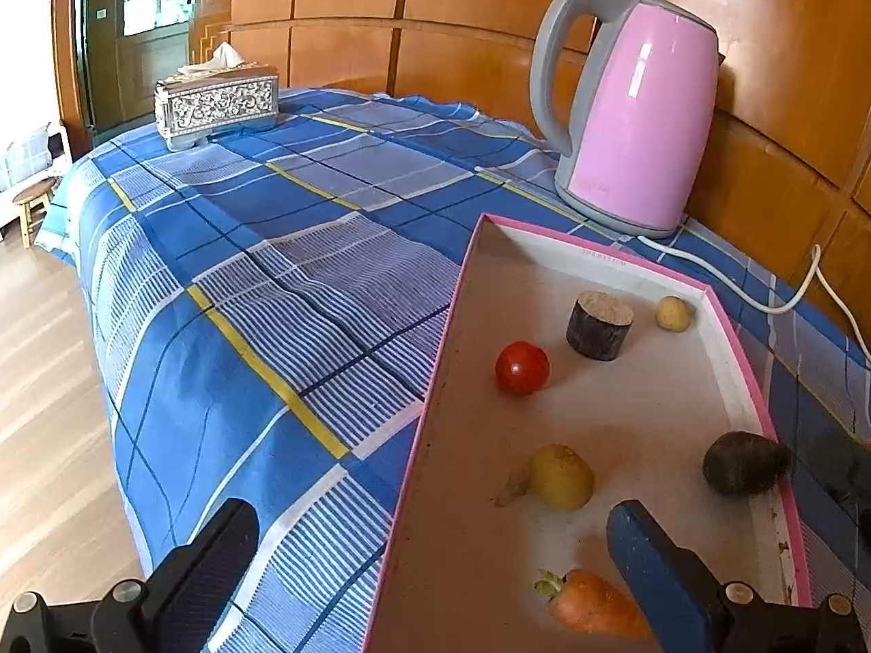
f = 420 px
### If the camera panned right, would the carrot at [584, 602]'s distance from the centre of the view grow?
no

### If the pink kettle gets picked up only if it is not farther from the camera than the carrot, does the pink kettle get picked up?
no

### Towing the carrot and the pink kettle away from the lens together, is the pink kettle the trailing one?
no

